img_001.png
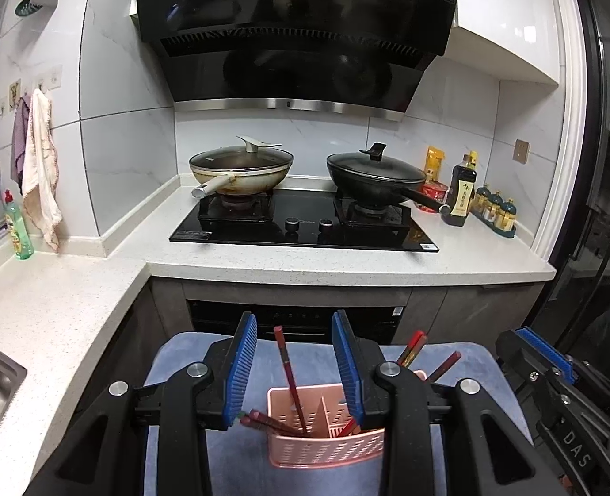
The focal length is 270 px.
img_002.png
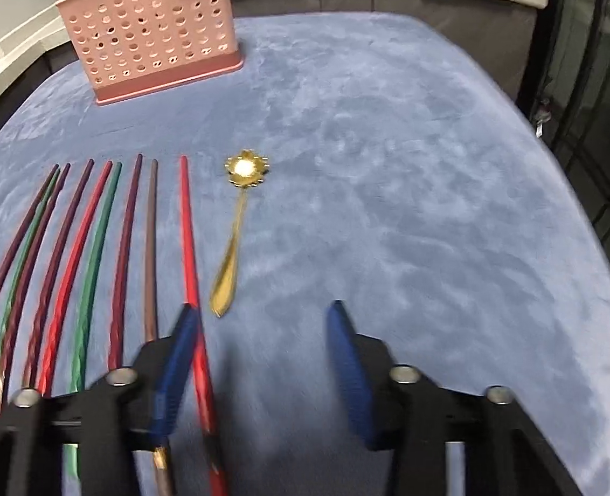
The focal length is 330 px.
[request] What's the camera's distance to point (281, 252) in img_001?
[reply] 66.7 centimeters
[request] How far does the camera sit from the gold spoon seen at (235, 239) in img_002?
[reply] 20.1 centimeters
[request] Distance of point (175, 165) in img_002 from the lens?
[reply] 24.2 centimeters
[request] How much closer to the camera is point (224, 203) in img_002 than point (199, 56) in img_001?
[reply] 45.6 centimeters
